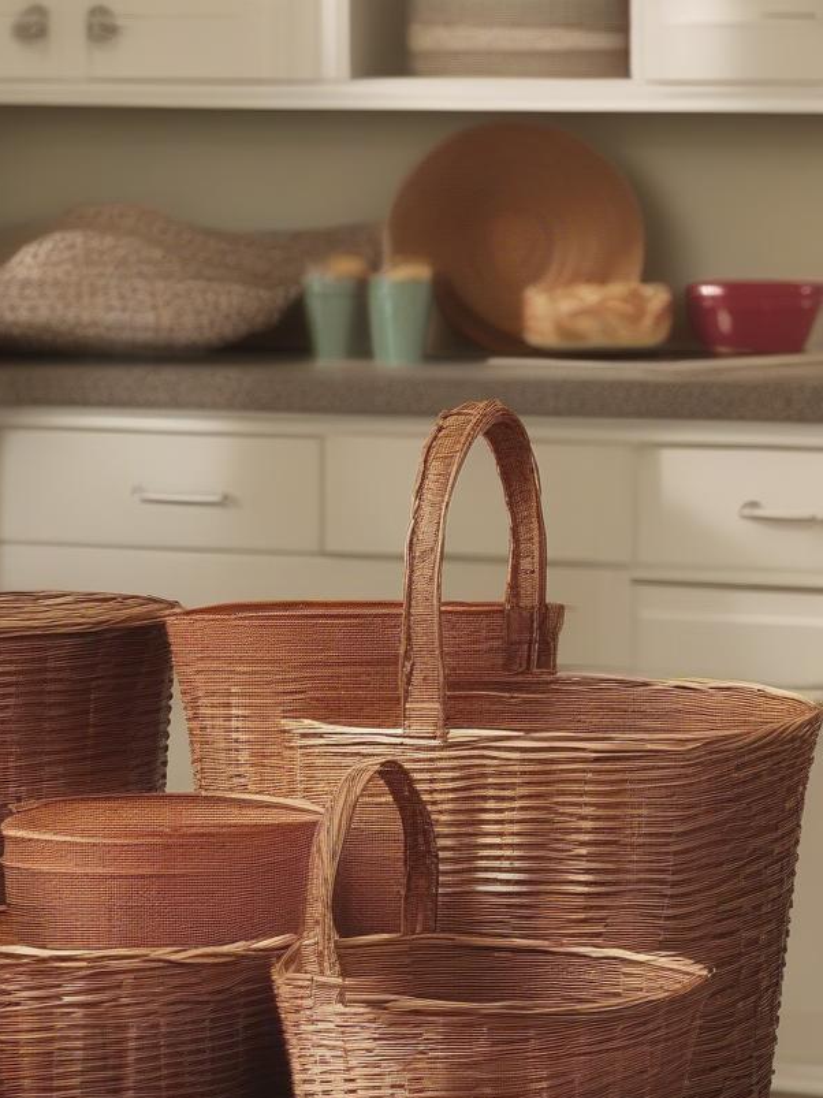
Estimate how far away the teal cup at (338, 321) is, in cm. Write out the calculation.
Endpoints: (335, 269), (330, 363)
Physical span ≈ 12.9 cm
Apparent span = √((335 − 330)² + (363 − 269)²) = 94 px
Focal length ≈ 4520 px
Depth = focal length × physical span ÷ apparent span = 4520 × 12.9 ÷ 94 = 620.3 cm
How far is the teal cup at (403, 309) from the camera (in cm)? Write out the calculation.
Endpoints: (400, 264), (400, 367)
Physical span ≈ 13.3 cm
Apparent span = 367 − 264 = 103 px
Depth = focal length × physical span ÷ apparent span = 4520 × 13.3 ÷ 103 = 583.7 cm
